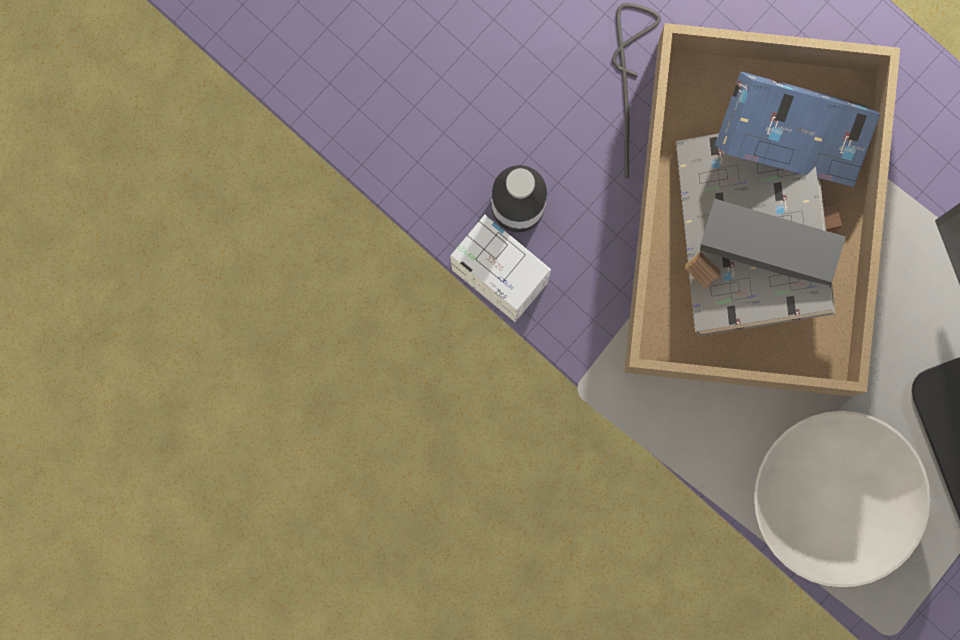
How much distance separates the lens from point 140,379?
4.26 meters

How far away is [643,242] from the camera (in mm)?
3336

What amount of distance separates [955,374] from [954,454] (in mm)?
90

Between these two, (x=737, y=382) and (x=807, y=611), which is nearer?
(x=737, y=382)

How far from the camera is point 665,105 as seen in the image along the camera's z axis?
3464 mm

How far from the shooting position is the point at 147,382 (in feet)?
13.96

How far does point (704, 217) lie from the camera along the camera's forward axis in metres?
3.41

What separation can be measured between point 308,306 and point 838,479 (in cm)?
106.8

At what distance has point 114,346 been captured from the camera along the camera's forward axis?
167.68 inches

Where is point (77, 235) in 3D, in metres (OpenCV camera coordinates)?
(-0.563, -0.118, 4.270)

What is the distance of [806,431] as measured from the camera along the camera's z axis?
340.9 centimetres

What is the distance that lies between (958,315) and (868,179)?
185 mm

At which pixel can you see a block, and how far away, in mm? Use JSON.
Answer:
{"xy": [772, 243], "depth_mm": 3339}

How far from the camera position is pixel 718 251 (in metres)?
3.35

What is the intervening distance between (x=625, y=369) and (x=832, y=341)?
23.8 cm

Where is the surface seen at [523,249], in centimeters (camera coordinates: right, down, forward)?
(4.7, -7.6, 327.9)

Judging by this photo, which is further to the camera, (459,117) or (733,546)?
(733,546)

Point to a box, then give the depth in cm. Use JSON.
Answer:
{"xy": [797, 129], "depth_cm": 336.1}
